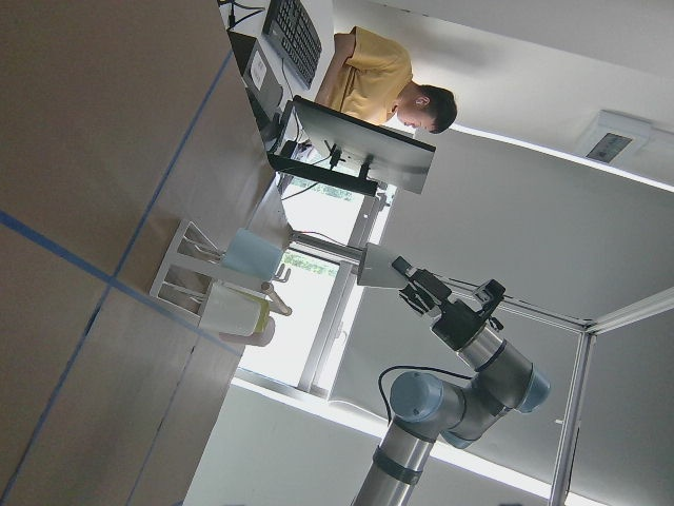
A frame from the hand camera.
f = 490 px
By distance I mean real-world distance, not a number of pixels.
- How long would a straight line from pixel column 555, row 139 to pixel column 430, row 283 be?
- About 2.30 metres
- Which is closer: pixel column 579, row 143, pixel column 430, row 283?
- Pixel column 430, row 283
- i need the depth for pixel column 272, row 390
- About 2.59 metres
